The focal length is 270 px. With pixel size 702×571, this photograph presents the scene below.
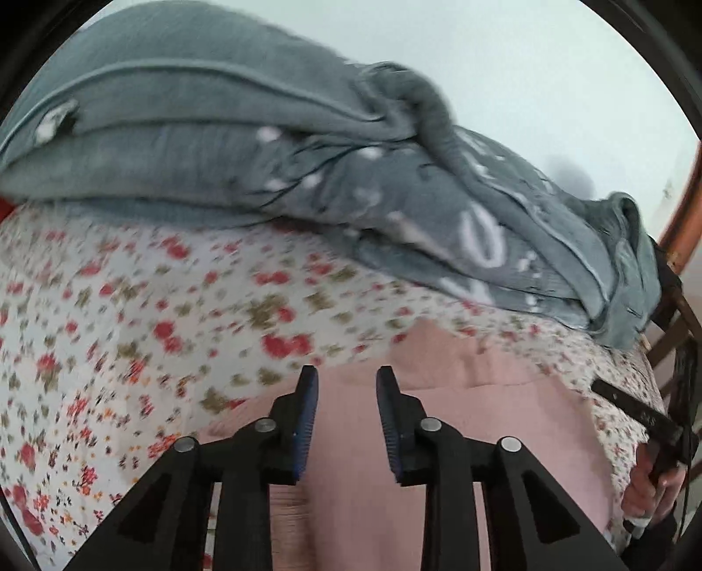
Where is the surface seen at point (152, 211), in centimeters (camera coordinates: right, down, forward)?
(-21.5, -10.4, 23.0)

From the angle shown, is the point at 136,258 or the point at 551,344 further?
the point at 551,344

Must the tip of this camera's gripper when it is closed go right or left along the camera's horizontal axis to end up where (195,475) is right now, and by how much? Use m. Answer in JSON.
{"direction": "left", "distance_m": 0.042}

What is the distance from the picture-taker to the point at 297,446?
0.072 m

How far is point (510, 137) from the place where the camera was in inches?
18.87

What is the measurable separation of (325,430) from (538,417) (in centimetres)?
23.0

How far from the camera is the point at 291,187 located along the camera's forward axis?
23.3cm

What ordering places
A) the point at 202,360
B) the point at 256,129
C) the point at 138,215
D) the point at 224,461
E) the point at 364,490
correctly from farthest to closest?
the point at 138,215 > the point at 256,129 > the point at 202,360 > the point at 364,490 > the point at 224,461

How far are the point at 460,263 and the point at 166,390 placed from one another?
31.9cm

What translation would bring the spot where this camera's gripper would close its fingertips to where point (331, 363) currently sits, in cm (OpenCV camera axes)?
(-1.2, 1.2, 8.0)

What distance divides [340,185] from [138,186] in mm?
208

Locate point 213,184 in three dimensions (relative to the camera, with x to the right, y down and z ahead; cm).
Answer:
(-12.5, -11.4, 21.4)

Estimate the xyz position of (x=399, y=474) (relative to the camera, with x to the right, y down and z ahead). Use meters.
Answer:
(0.015, 0.049, 0.066)

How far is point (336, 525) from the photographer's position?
113 millimetres

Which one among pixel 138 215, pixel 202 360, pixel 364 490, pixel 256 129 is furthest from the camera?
pixel 138 215

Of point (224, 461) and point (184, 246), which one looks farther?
point (184, 246)

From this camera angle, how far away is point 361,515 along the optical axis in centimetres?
12.1

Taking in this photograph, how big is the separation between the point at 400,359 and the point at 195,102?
286 millimetres

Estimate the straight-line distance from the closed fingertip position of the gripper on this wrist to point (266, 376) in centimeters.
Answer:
7.7

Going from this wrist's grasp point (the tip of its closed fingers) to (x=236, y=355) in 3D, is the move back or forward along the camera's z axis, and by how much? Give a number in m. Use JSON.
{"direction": "forward", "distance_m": 0.052}

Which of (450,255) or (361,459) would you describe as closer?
(361,459)

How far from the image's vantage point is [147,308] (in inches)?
6.92

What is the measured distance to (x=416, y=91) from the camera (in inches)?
8.96

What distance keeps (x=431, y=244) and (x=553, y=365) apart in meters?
0.264

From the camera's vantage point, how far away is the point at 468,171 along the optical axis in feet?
0.915

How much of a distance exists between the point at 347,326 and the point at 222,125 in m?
0.217

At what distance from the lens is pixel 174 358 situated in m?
0.159
